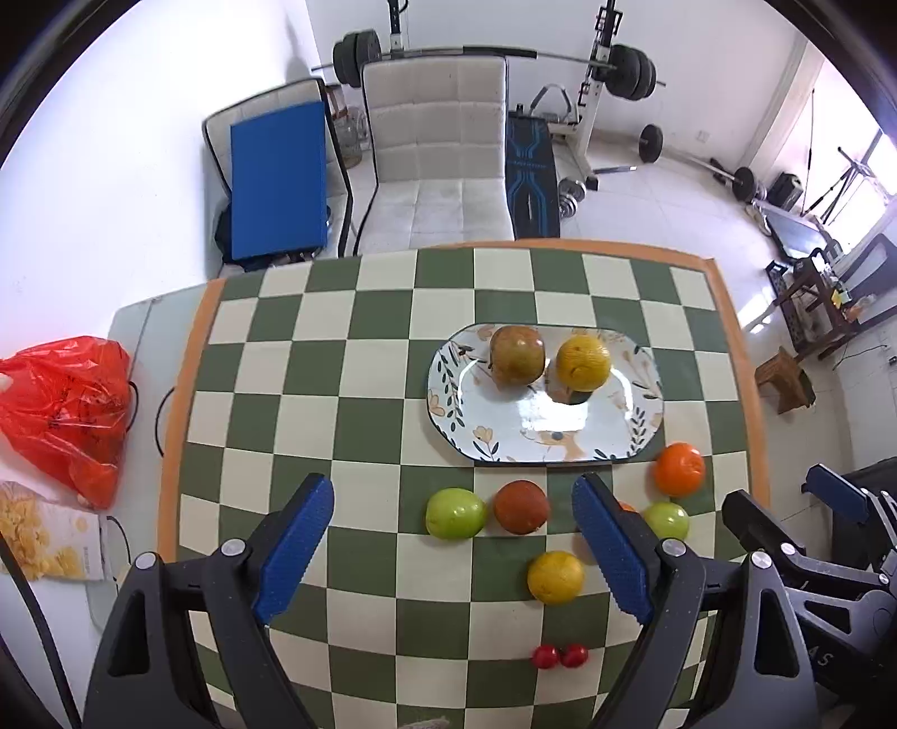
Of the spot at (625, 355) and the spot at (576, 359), the spot at (576, 359) is higher.
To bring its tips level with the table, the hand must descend 24cm.
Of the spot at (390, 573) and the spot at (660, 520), the spot at (390, 573) is lower.
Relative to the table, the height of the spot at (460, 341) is 2cm.
